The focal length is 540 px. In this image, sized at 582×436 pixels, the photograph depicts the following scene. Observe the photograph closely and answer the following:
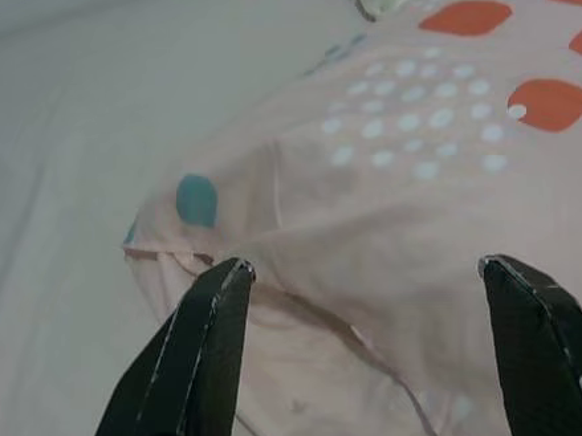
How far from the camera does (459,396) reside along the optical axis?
0.949ft

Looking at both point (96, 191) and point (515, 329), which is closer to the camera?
point (515, 329)

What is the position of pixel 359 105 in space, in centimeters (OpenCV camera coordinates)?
(4.7, -7.5, 35.8)

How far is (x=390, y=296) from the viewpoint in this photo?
12.06 inches

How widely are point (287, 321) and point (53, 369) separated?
0.195 metres

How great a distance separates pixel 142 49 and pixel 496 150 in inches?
23.03

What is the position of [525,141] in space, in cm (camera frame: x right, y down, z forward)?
(13.5, -4.4, 30.1)

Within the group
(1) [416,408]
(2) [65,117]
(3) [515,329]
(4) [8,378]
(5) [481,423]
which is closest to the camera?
(3) [515,329]

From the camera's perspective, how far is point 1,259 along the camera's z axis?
1.759ft

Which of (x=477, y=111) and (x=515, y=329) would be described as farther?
(x=477, y=111)

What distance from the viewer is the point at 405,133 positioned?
12.95 inches

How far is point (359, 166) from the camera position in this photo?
329 millimetres

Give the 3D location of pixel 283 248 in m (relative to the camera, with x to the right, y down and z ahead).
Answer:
(-0.004, 0.020, 0.355)

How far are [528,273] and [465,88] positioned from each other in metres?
0.268

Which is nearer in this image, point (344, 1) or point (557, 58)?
point (557, 58)

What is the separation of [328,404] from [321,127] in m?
0.181

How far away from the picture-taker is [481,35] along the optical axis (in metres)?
0.373

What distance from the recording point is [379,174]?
0.320 meters

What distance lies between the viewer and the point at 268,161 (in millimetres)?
370

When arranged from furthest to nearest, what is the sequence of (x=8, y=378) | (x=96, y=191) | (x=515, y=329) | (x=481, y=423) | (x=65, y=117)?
(x=65, y=117)
(x=96, y=191)
(x=8, y=378)
(x=481, y=423)
(x=515, y=329)

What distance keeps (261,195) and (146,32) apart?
518 mm

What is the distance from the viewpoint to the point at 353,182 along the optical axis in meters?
0.327

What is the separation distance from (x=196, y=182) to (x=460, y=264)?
0.689 feet
